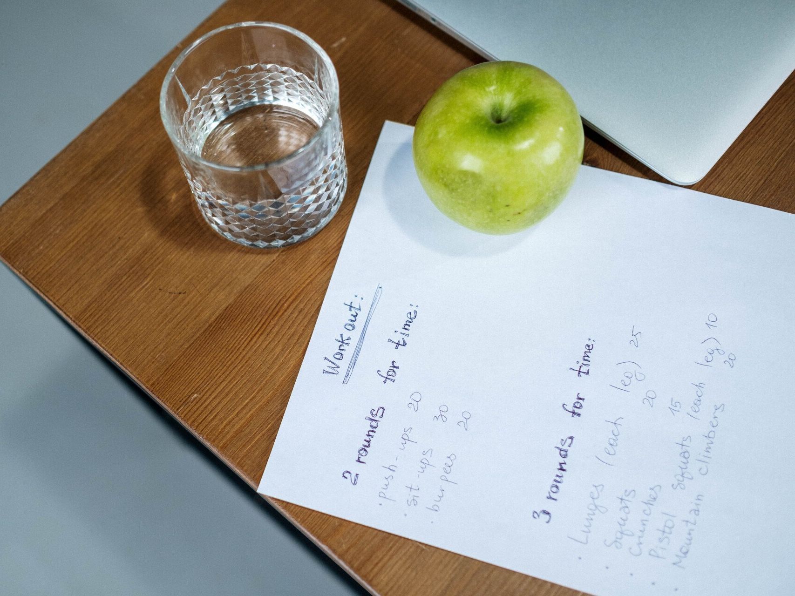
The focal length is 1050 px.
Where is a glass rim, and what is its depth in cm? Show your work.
Position in the image: (265, 164)
Opposite edges: (159, 114), (336, 78)
Size in the image = sqrt((336 - 159)^2 + (114 - 78)^2) = 181 px
Physical size ≈ 8.5 cm
Distance = focal length * physical size / size in the image = 1050 * 8.5 / 181 = 49.3 cm
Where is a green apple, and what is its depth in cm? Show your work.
Position in the image: (499, 146)
Opposite edges: (449, 216), (547, 75)
Size in the image = sqrt((547 - 449)^2 + (216 - 75)^2) = 172 px
Physical size ≈ 8.0 cm
Distance = focal length * physical size / size in the image = 1050 * 8.0 / 172 = 48.8 cm
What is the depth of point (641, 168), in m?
0.55
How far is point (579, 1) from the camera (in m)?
0.54
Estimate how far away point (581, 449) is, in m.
0.49
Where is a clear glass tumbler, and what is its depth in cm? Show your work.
Position in the image: (258, 132)
Opposite edges: (228, 25), (287, 245)
Size in the image = sqrt((287 - 228)^2 + (245 - 25)^2) = 228 px
Physical size ≈ 11.3 cm
Distance = focal length * physical size / size in the image = 1050 * 11.3 / 228 = 52.0 cm
